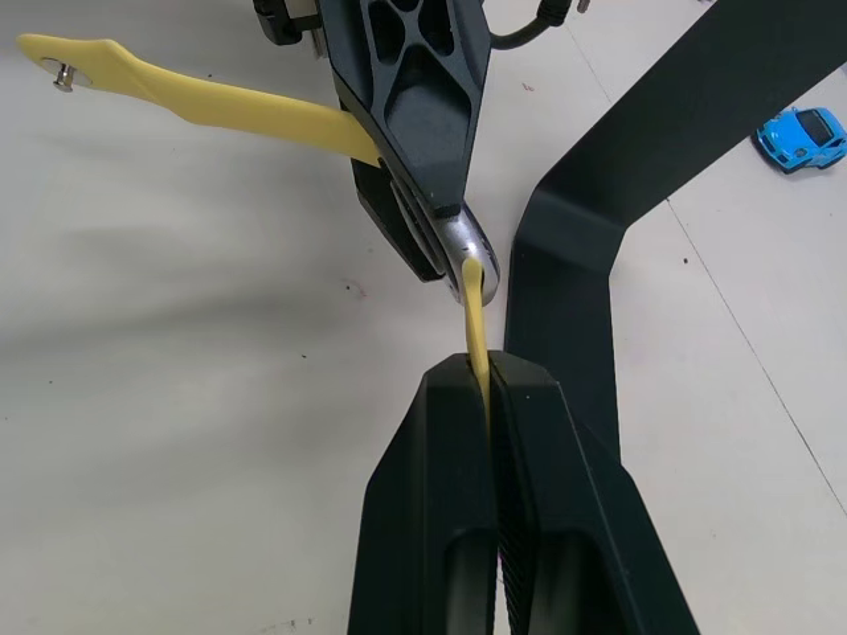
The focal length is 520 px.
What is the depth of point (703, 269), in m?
0.290
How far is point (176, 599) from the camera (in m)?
0.133
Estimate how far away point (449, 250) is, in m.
0.100
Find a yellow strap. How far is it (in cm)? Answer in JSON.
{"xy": [204, 102], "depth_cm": 10.3}
